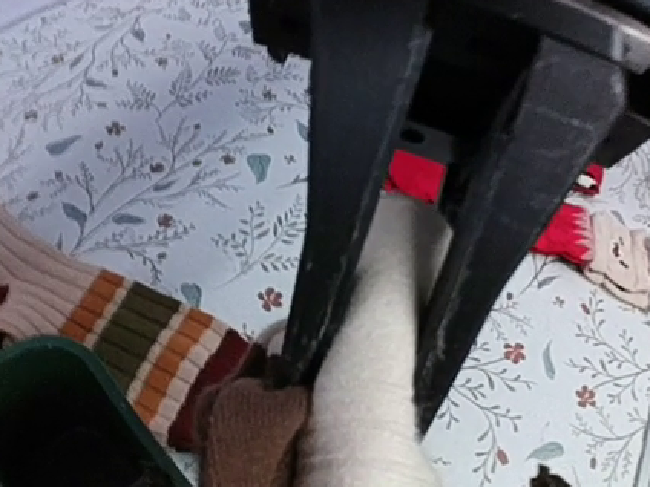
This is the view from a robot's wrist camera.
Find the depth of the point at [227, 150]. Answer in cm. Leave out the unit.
40.7
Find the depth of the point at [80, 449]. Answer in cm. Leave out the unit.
24.0
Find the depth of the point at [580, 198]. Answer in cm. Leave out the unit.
46.5
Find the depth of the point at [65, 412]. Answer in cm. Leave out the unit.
23.3
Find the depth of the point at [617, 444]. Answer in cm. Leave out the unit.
30.3
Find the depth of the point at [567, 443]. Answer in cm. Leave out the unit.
29.9
